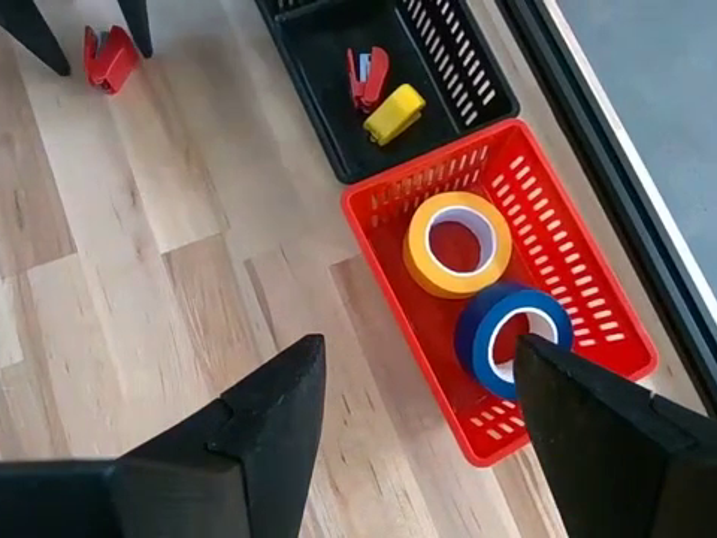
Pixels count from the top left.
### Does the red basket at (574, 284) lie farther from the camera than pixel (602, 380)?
yep

